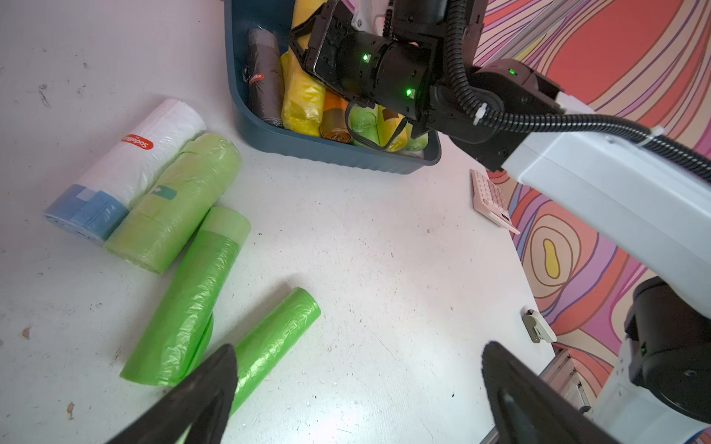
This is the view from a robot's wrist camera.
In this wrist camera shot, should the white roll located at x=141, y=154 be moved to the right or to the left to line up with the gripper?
right
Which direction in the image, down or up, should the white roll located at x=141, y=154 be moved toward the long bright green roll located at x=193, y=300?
down
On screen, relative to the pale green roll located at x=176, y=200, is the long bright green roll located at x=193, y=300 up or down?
down
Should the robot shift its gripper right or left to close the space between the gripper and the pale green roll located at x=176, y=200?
left
